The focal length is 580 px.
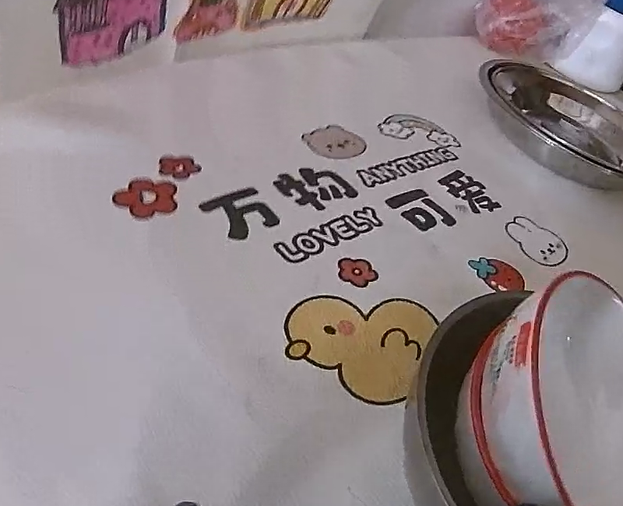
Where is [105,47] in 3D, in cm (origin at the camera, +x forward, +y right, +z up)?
(34.8, -13.3, 13.8)

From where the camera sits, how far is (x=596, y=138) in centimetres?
45.1

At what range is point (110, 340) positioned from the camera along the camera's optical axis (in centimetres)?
21.1

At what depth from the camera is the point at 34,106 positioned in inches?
12.39

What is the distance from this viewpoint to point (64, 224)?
250 mm

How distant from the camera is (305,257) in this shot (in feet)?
0.88

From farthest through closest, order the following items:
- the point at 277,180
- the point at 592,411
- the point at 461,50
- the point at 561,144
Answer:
the point at 461,50 → the point at 561,144 → the point at 277,180 → the point at 592,411

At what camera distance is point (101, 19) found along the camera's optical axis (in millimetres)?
332

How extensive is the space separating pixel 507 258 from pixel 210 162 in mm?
168

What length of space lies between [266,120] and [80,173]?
0.12 m

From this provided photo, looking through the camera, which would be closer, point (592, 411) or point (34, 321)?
point (592, 411)

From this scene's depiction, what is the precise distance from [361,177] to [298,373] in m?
0.14

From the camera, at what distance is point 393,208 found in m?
0.31

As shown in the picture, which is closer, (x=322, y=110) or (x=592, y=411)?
(x=592, y=411)

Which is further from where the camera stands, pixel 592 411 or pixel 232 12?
pixel 232 12

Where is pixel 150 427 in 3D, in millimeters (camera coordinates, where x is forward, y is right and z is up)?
(188, -56, -58)

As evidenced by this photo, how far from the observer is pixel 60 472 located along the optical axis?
16.7 centimetres

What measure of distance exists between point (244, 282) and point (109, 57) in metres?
0.21

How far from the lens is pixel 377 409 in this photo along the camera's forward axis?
0.21 metres

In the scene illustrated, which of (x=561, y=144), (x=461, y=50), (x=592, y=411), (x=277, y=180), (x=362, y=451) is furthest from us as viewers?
(x=461, y=50)

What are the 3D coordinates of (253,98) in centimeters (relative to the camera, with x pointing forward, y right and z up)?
(37.1, -3.8, 10.2)

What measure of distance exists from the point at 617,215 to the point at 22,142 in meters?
0.39

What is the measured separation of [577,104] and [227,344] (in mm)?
402
